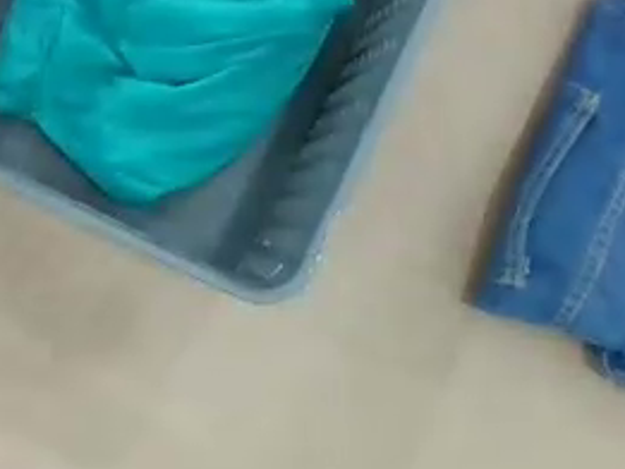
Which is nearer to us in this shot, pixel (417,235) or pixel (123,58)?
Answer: pixel (123,58)
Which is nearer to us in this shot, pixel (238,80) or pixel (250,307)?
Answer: pixel (238,80)
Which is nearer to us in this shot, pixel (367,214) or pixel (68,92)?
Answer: pixel (68,92)
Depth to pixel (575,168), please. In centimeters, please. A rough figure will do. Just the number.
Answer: 50
